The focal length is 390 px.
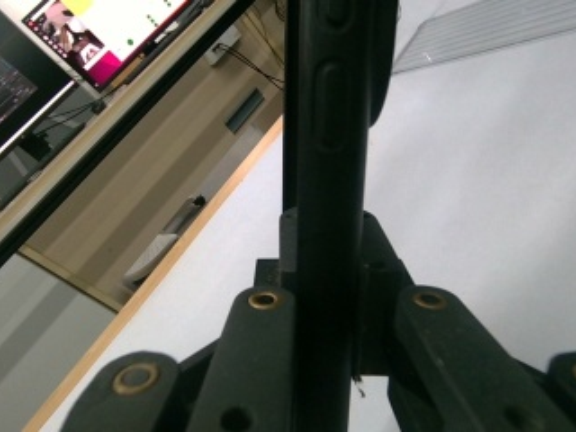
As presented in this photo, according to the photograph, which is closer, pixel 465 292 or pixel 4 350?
pixel 465 292

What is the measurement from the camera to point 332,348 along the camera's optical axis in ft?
0.256

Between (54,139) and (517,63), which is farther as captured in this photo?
(54,139)

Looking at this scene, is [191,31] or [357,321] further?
[191,31]

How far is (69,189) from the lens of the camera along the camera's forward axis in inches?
39.64

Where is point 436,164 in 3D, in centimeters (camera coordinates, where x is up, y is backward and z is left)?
(3.6, -27.3, -10.3)

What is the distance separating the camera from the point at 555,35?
28.2 cm

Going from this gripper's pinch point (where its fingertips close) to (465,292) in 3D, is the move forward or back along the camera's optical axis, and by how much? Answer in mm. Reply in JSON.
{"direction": "forward", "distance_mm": 83}

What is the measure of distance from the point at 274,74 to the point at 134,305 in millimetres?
1354

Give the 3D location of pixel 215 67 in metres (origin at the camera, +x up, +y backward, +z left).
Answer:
(0.571, -1.499, 0.281)

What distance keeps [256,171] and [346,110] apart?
1.324ft

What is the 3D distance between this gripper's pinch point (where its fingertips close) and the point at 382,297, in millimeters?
40

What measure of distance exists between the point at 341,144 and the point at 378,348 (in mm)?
41

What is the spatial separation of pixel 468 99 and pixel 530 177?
4.14 inches

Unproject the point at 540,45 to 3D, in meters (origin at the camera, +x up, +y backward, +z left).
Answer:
(0.125, -0.285, -0.185)

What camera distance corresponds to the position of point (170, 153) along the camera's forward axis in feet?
4.773

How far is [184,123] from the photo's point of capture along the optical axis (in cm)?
146.9

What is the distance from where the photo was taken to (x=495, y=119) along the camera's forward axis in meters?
0.264

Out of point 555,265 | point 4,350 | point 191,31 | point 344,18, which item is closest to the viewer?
point 344,18

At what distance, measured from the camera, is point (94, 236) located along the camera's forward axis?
1348mm

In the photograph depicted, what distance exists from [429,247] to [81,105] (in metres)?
1.884

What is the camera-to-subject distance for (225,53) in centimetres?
151.0

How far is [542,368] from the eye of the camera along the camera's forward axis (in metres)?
0.154

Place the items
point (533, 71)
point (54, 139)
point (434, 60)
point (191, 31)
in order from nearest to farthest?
point (533, 71) → point (434, 60) → point (191, 31) → point (54, 139)

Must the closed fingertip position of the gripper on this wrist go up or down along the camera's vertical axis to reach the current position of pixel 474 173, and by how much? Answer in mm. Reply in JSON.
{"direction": "up", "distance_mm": 34}

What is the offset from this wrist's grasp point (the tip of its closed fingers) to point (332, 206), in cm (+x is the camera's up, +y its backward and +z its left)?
(0.9, 4.3, 0.1)

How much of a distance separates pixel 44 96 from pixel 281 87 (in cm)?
95.8
